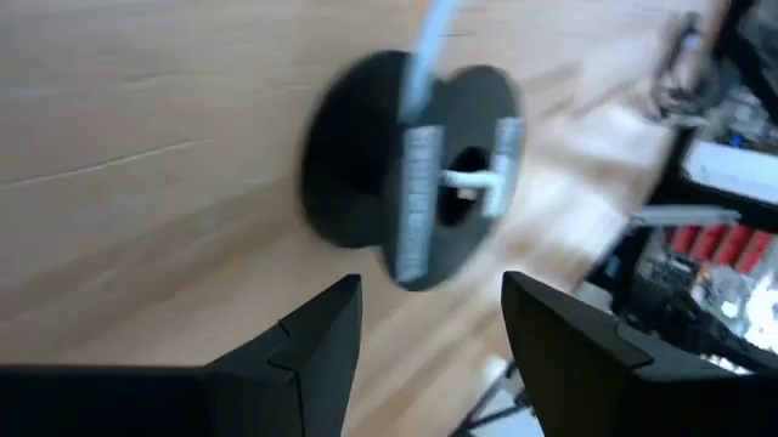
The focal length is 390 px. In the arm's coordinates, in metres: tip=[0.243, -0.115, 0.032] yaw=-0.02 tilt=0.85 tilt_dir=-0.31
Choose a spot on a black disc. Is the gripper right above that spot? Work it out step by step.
Black disc: pixel (457, 228)
Spot straight below the gripper: (409, 279)
Offset right in the image ≈ 0.024 m
Offset up in the image ≈ 0.005 m
Image right, in the arm's axes = (cos(yaw), sin(yaw)) = (cos(-0.02), sin(-0.02)) = (1.000, -0.020)
Image up, in the arm's axes = (-sin(yaw), cos(yaw)) = (0.020, 1.000)
Move = offset right * image right + offset up * image up = 0.024 * (1.000, -0.020) + 0.005 * (0.020, 1.000) = (0.024, 0.005) m
Goal = tip + move = (0.243, -0.115) + (0.024, 0.005) = (0.267, -0.110) m
Distance to move = sqrt(0.024^2 + 0.005^2) = 0.025 m
Lined up (within 0.02 m)? 0.025 >= 0.02, so no
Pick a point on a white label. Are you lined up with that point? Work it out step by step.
White label: pixel (422, 140)
Spot straight below the gripper: (409, 279)
Offset right in the image ≈ 0.007 m
Offset up in the image ≈ 0.039 m
Image right, in the arm's axes = (cos(yaw), sin(yaw)) = (cos(-0.02), sin(-0.02)) = (1.000, -0.020)
Image up, in the arm's axes = (-sin(yaw), cos(yaw)) = (0.020, 1.000)
Move = offset right * image right + offset up * image up = 0.007 * (1.000, -0.020) + 0.039 * (0.020, 1.000) = (0.008, 0.039) m
Goal = tip + move = (0.243, -0.115) + (0.008, 0.039) = (0.251, -0.076) m
Distance to move = sqrt(0.008^2 + 0.039^2) = 0.040 m
Lined up (within 0.02 m)? 0.040 >= 0.02, so no
